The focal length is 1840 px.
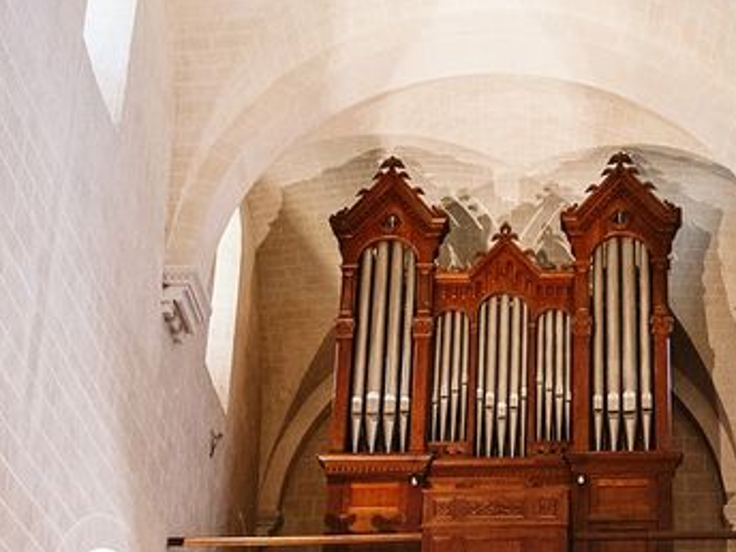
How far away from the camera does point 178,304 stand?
42.4 ft

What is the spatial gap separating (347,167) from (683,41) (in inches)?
176

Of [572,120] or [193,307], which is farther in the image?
[572,120]

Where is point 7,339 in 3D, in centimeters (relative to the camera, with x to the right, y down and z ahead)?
(-178, 31, 927)

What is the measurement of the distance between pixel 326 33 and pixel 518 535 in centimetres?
415

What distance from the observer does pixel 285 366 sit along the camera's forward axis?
18.1 metres

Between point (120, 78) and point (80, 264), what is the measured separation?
1.65 metres

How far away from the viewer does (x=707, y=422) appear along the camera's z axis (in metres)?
17.7

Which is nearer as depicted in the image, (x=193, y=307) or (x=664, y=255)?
(x=193, y=307)

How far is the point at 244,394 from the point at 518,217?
3051 mm

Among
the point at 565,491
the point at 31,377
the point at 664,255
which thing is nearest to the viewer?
the point at 31,377

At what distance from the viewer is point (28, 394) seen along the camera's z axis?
9.65 m

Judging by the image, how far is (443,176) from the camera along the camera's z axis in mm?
17248

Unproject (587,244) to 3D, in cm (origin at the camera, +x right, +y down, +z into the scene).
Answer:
(188, -26, 1570)

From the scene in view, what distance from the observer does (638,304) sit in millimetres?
15524

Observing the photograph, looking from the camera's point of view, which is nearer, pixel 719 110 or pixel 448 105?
pixel 719 110

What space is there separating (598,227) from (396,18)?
115 inches

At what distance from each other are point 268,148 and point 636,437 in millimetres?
3787

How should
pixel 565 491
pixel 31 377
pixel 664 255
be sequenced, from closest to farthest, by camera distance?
pixel 31 377 < pixel 565 491 < pixel 664 255

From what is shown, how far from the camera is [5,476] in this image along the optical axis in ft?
30.5

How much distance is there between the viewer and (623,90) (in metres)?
14.4

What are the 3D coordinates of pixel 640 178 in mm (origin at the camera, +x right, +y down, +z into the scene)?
(2535, -903, 16971)

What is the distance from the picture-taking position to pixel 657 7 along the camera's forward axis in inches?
533
